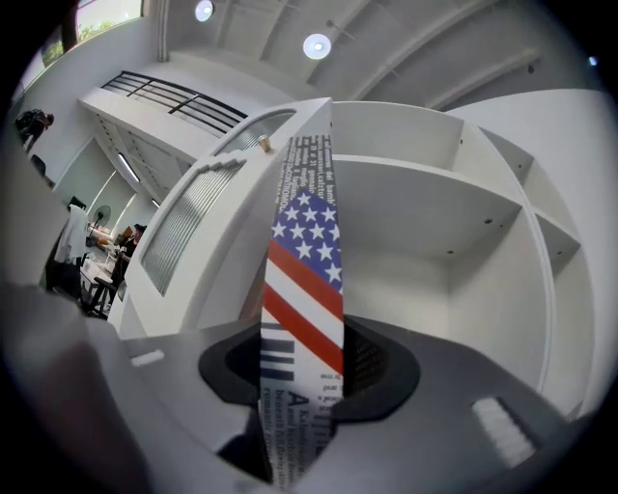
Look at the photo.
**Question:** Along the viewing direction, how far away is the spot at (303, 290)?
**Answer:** It's roughly 8.1 cm from the lens.

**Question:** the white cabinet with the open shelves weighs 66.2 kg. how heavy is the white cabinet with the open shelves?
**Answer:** it weighs 66.2 kg.

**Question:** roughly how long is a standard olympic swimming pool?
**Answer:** an olympic swimming pool is 50 metres long.

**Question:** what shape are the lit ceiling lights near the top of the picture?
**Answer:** round, like discs

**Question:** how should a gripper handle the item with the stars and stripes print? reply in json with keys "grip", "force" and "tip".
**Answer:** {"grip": "pinch it by its two opposite sides", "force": "gentle", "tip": "keep it steady and avoid squeezing hard so it doesn't get crushed or creased"}

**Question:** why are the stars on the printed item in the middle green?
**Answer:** they aren't green, the stars are white on a blue background.

